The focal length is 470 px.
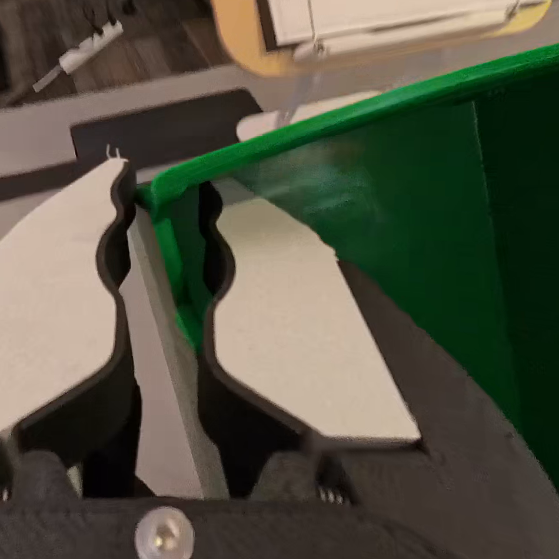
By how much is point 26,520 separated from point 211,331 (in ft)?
0.12

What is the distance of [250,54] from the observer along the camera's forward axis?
0.40m

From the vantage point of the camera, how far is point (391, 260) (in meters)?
0.22

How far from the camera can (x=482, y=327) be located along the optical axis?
0.828 ft

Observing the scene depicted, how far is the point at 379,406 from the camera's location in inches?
2.93

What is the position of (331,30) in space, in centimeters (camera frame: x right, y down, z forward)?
(4.4, -22.4, 41.7)

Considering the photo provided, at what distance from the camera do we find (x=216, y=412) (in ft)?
0.25

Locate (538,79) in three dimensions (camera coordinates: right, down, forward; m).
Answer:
(0.106, -0.087, 0.221)

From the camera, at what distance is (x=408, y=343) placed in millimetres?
84

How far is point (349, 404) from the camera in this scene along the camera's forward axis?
74 mm

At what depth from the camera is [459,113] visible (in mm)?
229

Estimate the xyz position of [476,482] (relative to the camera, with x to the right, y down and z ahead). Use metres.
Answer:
(0.022, 0.024, 0.069)

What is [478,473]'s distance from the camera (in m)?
0.07
